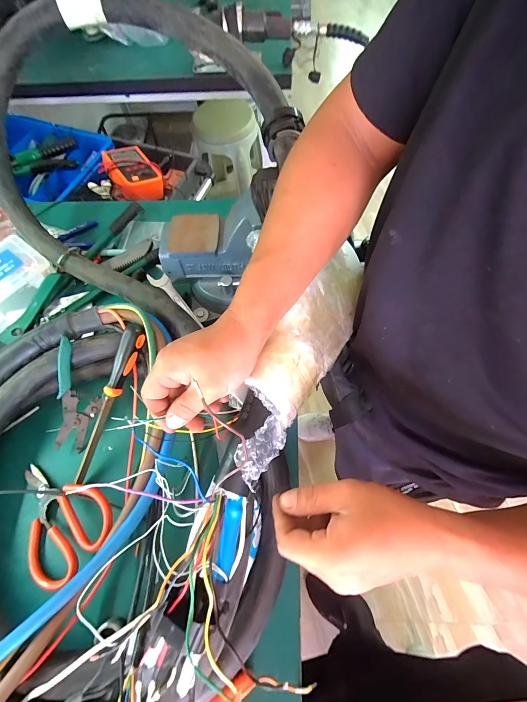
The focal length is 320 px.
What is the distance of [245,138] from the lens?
4.851 feet

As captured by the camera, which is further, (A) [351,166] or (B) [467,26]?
(A) [351,166]

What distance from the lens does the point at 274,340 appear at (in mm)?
324

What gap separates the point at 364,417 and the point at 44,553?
18.62 inches

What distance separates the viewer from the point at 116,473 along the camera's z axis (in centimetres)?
48.5

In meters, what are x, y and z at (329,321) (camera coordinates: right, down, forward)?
(0.077, -0.034, 0.368)

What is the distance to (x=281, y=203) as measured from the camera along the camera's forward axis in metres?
0.286

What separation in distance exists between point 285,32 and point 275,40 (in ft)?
0.158

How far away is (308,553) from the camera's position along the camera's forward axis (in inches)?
9.02

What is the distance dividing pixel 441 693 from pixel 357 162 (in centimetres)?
70.4

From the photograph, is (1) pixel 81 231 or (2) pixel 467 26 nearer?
(2) pixel 467 26

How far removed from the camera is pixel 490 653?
472 millimetres

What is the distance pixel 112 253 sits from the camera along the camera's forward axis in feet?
2.093

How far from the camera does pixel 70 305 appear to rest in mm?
588

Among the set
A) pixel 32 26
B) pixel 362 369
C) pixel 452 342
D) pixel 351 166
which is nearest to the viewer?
pixel 452 342

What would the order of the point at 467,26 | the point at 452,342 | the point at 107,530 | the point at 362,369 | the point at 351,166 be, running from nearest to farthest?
the point at 467,26
the point at 452,342
the point at 351,166
the point at 362,369
the point at 107,530

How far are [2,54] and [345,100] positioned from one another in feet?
2.246

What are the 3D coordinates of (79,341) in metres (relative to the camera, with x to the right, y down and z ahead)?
(-0.281, -0.015, 0.484)

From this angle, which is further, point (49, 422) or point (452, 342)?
point (49, 422)

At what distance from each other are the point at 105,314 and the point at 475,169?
47.5 centimetres

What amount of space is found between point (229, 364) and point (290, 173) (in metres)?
0.179

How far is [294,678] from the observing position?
0.370 m

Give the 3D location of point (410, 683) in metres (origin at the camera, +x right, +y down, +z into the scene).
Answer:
(0.224, 0.506, 0.482)
